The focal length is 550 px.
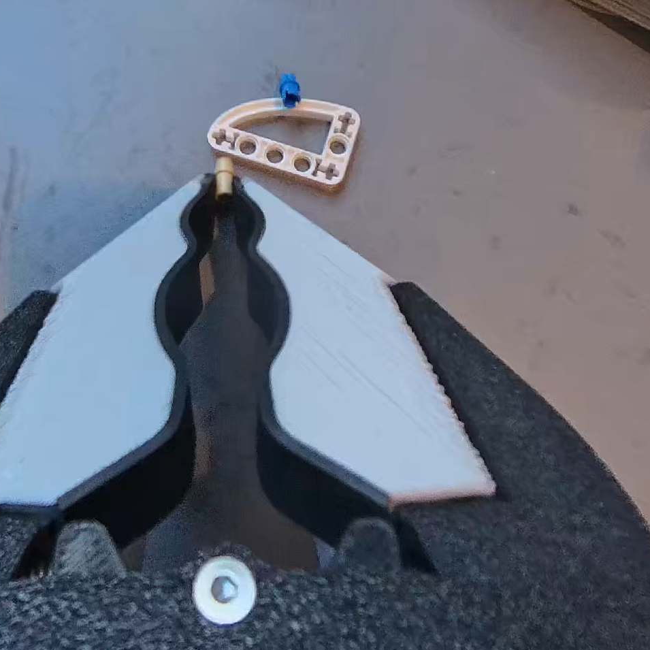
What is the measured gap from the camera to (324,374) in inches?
3.27

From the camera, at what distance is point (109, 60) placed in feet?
0.470

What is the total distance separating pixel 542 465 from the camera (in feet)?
0.253

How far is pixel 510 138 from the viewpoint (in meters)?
0.163

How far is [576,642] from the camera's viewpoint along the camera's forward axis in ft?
0.203

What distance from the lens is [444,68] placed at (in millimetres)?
161

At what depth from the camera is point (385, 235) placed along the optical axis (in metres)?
0.155

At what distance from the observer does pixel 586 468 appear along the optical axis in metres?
0.077

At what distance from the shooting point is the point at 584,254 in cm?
16.5
